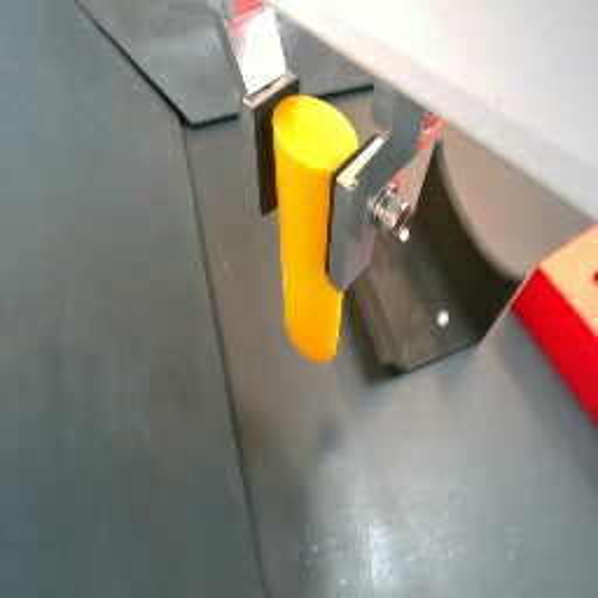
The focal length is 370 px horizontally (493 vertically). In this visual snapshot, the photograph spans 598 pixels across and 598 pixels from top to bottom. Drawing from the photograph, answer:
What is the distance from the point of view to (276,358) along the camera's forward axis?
1.046 feet

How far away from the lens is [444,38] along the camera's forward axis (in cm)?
6.4

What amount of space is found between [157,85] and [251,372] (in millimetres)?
287

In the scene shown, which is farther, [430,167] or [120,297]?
[430,167]

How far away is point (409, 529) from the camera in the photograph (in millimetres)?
263

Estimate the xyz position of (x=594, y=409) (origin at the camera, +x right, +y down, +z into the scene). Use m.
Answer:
(0.245, 0.068, 0.293)

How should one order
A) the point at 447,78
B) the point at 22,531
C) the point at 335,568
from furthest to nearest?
the point at 335,568, the point at 22,531, the point at 447,78

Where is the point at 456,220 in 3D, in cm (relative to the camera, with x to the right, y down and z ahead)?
(14.3, -5.1, 31.6)

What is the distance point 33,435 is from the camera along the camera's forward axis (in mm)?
185

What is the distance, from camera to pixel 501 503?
0.884ft

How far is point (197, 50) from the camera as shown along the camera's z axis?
0.428 metres

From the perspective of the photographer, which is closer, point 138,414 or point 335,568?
point 138,414

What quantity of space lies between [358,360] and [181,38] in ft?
1.133

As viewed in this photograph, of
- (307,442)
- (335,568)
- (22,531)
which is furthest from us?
(307,442)

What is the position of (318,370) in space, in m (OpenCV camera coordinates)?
(0.023, 0.046, 0.314)

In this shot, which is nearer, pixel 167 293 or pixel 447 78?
pixel 447 78

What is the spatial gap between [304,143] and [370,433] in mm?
218

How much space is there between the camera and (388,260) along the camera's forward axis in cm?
35.4

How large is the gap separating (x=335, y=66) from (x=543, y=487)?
0.402 meters

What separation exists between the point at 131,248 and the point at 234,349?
105 mm

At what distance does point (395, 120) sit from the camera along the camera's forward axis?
0.098 metres

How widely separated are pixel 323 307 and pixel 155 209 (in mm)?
226

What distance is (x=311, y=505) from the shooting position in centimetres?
26.9
